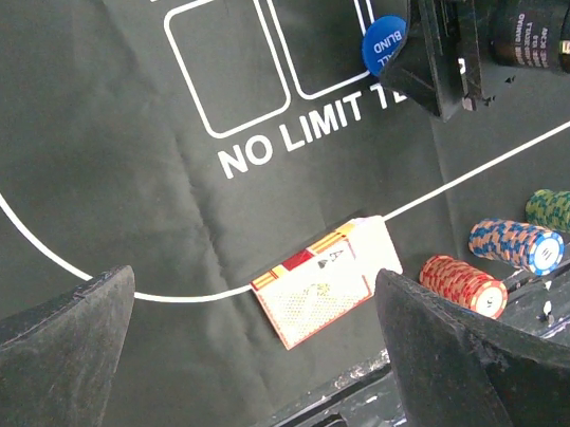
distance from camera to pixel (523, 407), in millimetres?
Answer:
68 millimetres
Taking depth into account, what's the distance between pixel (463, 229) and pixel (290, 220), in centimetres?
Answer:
18.8 centimetres
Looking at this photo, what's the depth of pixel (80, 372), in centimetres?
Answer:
10.2 centimetres
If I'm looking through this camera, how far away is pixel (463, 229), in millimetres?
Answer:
424 millimetres
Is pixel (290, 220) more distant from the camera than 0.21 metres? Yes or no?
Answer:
yes
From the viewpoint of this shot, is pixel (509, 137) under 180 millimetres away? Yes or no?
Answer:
no
